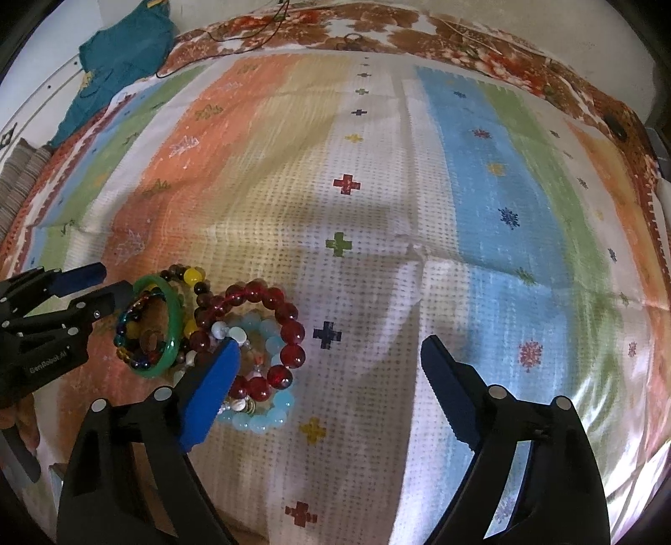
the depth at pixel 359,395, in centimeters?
13.0 cm
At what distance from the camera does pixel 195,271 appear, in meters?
0.161 m
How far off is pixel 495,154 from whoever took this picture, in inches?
8.4 in
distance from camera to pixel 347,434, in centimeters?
12.0 cm
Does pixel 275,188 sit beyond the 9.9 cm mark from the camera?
Yes
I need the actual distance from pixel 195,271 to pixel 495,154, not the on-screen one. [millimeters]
299 mm
